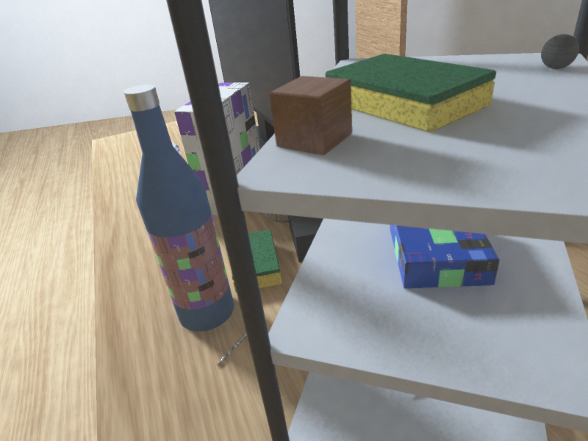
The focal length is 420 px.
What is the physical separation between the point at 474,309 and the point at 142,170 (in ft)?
1.12

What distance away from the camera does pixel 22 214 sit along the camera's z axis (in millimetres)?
2391

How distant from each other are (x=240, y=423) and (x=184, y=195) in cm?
24.3

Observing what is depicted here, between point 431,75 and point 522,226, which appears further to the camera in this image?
point 431,75

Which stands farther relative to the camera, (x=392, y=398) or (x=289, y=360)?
(x=392, y=398)

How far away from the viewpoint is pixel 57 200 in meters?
2.49

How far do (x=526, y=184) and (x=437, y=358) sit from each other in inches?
5.59

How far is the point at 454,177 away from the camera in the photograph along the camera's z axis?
0.22 metres

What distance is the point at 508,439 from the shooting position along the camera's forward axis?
0.38m

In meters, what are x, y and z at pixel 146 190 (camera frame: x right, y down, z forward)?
(-0.154, -0.031, 0.441)

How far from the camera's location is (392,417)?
40.5 cm

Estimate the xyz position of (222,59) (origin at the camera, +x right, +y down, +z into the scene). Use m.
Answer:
(-0.191, -0.429, 1.123)

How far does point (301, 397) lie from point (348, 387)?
0.05 metres

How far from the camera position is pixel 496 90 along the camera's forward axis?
0.33m

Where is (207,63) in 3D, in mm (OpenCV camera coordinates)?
(-40, -74, 197)

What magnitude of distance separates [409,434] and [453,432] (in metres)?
0.04

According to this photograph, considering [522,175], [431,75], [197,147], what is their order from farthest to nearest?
[197,147], [431,75], [522,175]

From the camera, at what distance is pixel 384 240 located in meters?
0.41

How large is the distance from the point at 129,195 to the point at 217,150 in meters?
0.73

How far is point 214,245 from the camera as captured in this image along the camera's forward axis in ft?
1.65

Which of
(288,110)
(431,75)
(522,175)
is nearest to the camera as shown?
(522,175)

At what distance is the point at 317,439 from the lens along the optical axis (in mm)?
395

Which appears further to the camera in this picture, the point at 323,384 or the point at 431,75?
the point at 323,384
